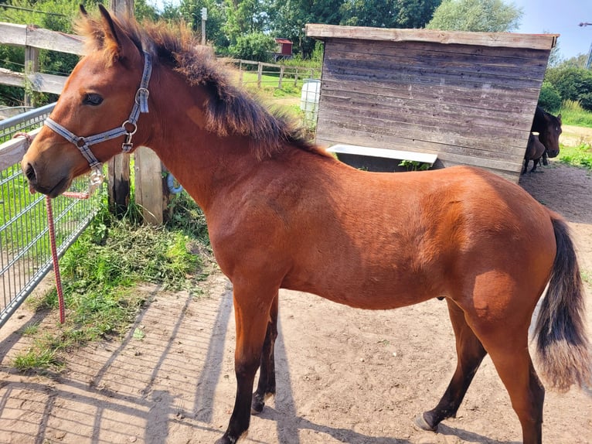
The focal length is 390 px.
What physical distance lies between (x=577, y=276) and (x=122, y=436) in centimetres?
289

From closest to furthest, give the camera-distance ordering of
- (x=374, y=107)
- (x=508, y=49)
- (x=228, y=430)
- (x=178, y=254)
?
(x=228, y=430)
(x=178, y=254)
(x=508, y=49)
(x=374, y=107)

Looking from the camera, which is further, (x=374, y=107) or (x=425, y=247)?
(x=374, y=107)

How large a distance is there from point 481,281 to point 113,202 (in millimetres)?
4434

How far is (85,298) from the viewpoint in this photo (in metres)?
3.76

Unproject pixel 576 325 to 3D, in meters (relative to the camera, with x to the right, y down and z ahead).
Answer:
(1.63, 0.60, 2.29)

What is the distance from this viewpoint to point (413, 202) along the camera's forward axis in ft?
7.03

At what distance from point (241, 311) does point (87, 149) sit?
121 centimetres

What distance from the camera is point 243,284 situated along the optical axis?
7.39ft

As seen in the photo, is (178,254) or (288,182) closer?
(288,182)

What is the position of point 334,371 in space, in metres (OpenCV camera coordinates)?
(0.32, 1.25, 3.31)

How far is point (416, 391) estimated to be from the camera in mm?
3154

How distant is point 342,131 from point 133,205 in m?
5.73

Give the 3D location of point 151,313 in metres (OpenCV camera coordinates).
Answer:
(-1.41, 0.89, 3.85)

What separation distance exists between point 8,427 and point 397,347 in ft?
9.87

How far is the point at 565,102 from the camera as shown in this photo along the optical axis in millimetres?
26828

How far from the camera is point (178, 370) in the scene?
315 cm

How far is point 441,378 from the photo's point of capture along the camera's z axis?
332 cm

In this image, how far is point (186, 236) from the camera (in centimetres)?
512

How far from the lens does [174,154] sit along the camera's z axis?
2303 mm

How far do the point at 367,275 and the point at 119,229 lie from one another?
12.3 feet

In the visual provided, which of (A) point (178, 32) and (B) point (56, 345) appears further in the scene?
(B) point (56, 345)

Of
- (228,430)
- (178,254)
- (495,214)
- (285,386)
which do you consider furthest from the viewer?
(178,254)
